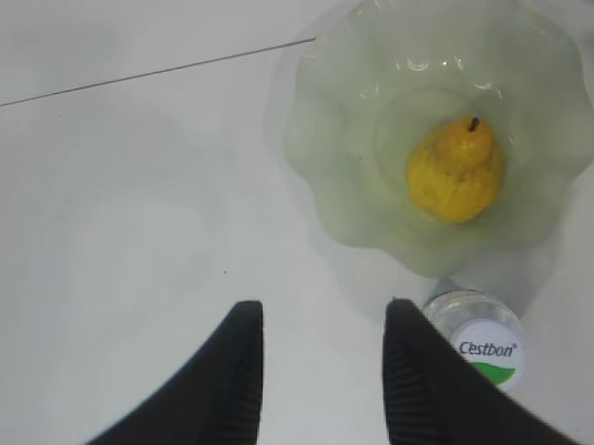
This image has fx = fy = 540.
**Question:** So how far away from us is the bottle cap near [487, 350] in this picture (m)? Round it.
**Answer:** Its depth is about 0.24m.

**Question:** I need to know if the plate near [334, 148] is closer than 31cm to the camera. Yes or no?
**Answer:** no

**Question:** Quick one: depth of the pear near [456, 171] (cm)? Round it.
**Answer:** The camera is 36cm from the pear near [456, 171].

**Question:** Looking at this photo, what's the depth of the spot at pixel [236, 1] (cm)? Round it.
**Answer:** The depth is 49cm.

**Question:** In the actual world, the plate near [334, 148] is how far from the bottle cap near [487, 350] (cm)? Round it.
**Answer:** About 23cm.

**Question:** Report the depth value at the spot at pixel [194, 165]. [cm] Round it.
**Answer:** I'd estimate 48cm.

